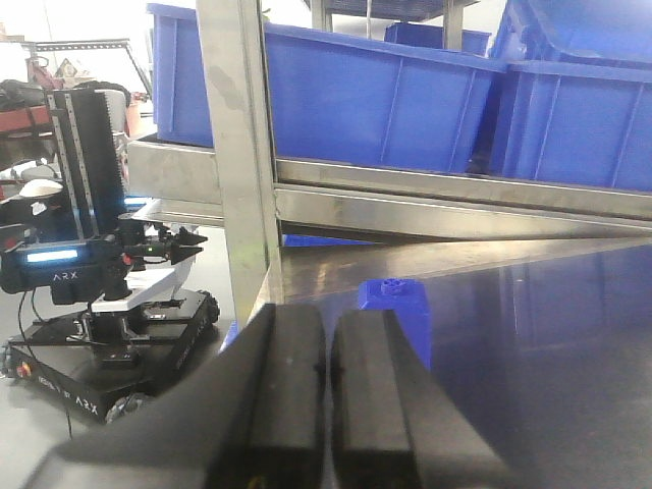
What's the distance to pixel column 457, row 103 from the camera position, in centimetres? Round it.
68 centimetres

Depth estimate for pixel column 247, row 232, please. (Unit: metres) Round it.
0.60 metres

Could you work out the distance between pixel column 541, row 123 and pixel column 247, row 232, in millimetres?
390 millimetres

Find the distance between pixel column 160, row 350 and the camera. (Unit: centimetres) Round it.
163 centimetres

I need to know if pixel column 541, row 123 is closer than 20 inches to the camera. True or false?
False

